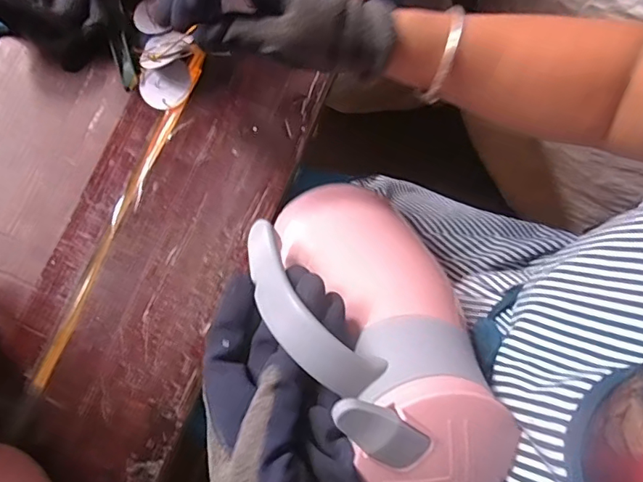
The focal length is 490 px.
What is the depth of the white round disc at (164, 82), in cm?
47.7
